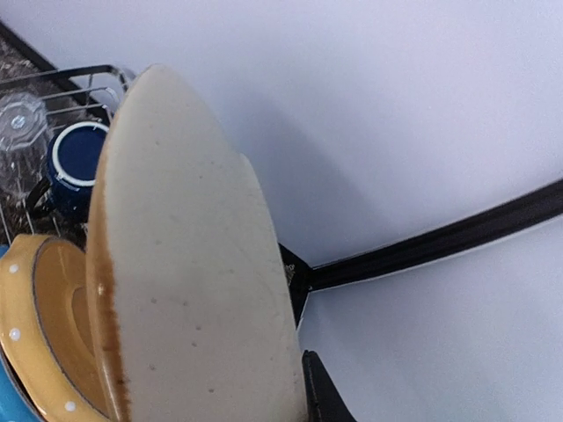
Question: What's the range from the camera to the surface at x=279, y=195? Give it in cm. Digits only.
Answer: 43.2

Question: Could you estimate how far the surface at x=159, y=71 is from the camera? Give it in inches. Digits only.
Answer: 3.2

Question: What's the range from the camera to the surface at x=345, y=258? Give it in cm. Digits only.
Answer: 49.8

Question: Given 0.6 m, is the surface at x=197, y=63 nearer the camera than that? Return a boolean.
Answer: true

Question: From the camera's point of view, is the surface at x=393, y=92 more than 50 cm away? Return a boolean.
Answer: false

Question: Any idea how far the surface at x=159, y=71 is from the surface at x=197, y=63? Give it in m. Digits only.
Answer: 0.260

